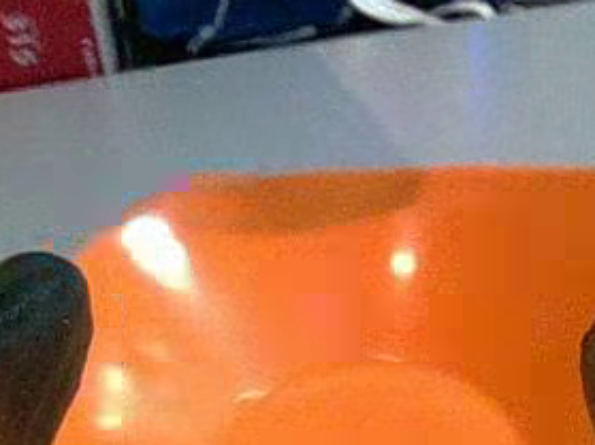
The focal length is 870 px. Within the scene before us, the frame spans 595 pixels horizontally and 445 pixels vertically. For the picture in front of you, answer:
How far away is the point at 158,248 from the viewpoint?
0.291 metres

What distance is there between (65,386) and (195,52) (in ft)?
2.545

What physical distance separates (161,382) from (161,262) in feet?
0.149

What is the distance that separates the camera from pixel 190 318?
0.282 metres

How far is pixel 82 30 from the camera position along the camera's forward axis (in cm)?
74.5

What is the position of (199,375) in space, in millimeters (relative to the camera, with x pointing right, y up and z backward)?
(-31, -48, -271)

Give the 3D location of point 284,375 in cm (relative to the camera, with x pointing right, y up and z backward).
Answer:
(-0.4, -5.0, -28.1)

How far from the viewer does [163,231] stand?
0.970 feet

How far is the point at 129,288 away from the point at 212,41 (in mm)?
602

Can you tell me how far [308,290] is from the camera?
0.298 m

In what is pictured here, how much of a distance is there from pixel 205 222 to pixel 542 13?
0.551m

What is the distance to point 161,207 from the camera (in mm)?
301

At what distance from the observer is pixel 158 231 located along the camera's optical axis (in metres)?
0.295

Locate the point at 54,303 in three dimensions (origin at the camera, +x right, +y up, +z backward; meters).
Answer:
(-0.026, -0.009, -0.092)

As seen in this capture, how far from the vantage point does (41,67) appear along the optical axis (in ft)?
2.451

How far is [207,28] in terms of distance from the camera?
0.841m

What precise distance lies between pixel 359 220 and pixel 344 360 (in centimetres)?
5.2
